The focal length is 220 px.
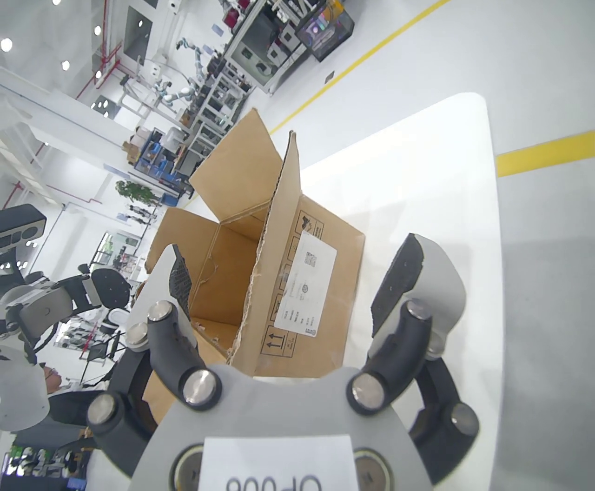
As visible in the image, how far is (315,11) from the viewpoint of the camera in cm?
208.5

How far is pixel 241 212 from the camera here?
47.2cm

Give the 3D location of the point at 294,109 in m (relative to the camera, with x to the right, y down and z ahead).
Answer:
(0.026, -1.491, 2.550)

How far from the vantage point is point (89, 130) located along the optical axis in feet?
14.25

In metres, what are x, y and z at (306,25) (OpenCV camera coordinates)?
(0.154, -2.233, 2.200)

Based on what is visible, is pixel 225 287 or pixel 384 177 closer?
pixel 384 177

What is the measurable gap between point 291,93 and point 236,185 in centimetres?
299.9

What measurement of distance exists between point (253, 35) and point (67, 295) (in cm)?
389.4

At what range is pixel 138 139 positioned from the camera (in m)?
4.66

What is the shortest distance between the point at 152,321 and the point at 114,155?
6.20 metres

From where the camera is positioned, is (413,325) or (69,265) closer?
(413,325)

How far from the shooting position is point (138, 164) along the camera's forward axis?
474.5 centimetres

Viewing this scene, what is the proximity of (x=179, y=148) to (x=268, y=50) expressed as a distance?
3011 millimetres

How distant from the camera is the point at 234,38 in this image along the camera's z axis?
2.85 m

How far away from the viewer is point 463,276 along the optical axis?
25.8 centimetres

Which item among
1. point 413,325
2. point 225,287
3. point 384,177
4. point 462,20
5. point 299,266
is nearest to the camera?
point 413,325

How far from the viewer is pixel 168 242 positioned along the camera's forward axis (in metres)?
0.51

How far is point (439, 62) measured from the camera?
1.21 metres

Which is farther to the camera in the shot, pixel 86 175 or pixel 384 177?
pixel 86 175

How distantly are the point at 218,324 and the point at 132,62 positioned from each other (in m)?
8.05

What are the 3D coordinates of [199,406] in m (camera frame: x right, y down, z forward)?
(-0.022, 0.040, 0.050)

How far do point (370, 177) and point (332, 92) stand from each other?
2.02 m

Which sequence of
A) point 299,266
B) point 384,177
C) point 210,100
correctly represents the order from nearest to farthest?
1. point 299,266
2. point 384,177
3. point 210,100
